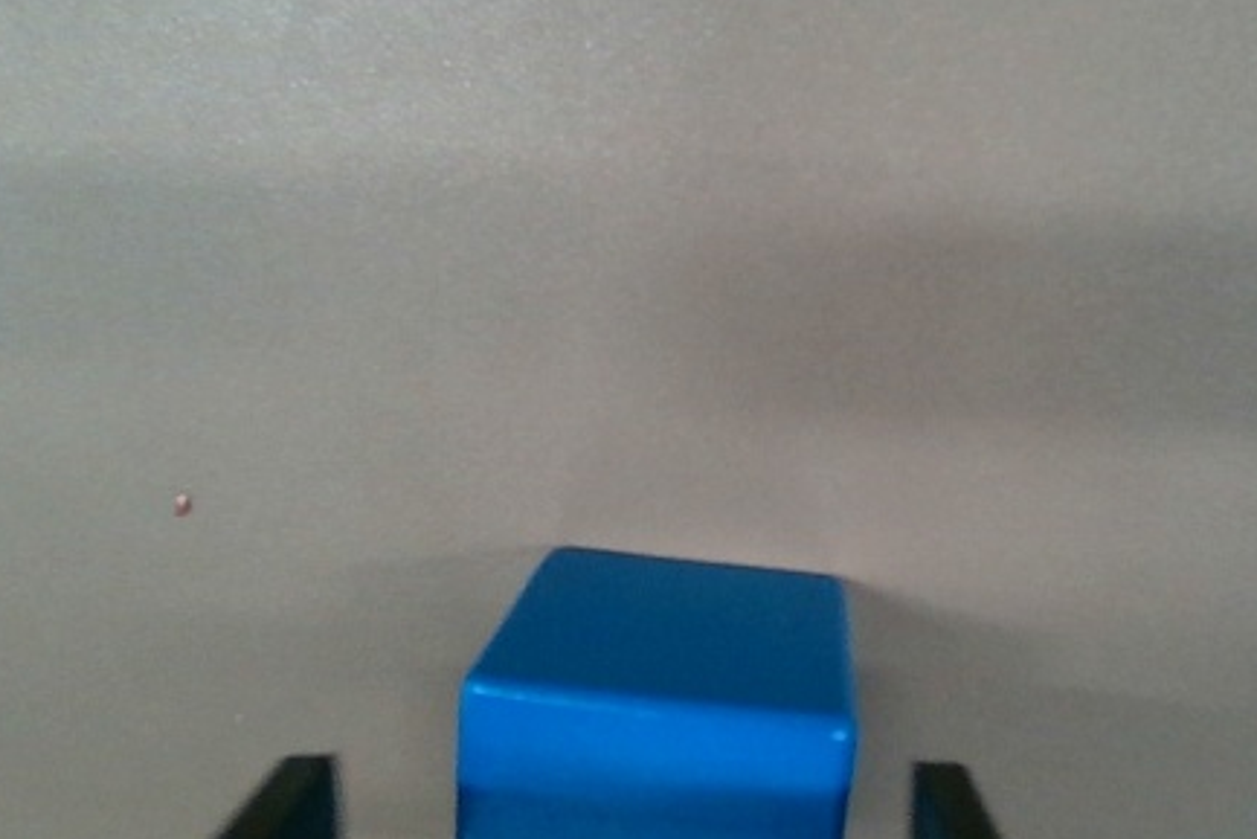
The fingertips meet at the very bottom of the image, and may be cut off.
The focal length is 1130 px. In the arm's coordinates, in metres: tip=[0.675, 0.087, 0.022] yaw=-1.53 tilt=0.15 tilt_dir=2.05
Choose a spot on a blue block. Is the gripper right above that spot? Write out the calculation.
Blue block: pixel (654, 796)
Going straight down, the gripper lands at: (635, 802)
Gap right in the picture ≈ 0.008 m
Gap up in the picture ≈ 0.017 m
Picture right, in the arm's axes = (cos(yaw), sin(yaw)) = (cos(-1.53), sin(-1.53)) = (0.041, -0.999)
Picture up, in the arm's axes = (-sin(yaw), cos(yaw)) = (0.999, 0.041)
Move = gap right · picture right + gap up · picture up = 0.008 · (0.041, -0.999) + 0.017 · (0.999, 0.041) = (0.017, -0.007) m
New position = tip + move = (0.675, 0.087) + (0.017, -0.007) = (0.692, 0.080) m
Distance to move = √(0.017² + (-0.007)²) = 0.018 m
Lined up (within 0.02 m)? 0.018 < 0.02, so yes
